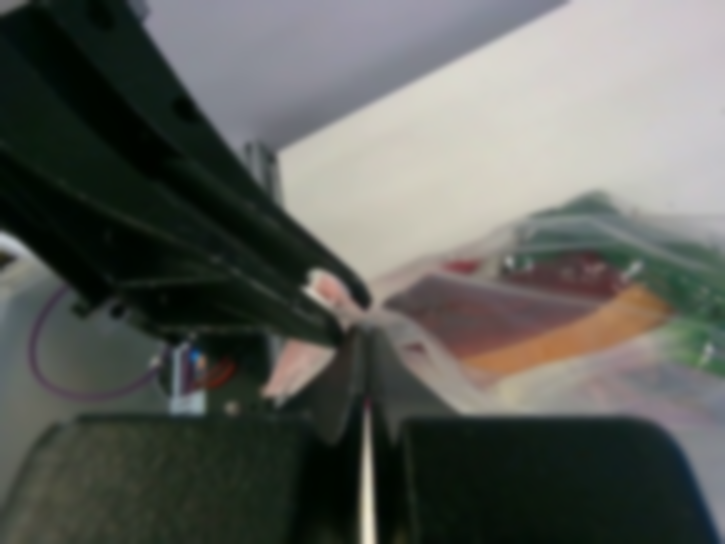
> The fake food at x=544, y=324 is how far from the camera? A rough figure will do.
32 cm
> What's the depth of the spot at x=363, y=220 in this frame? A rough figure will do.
50 cm
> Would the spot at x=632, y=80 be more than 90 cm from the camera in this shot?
no
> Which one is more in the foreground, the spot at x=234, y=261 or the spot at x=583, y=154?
the spot at x=234, y=261
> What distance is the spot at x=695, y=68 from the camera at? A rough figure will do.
42 cm
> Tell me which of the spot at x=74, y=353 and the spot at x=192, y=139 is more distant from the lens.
the spot at x=74, y=353
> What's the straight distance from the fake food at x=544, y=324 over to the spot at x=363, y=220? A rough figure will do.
24 cm
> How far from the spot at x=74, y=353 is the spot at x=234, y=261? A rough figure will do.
56 cm
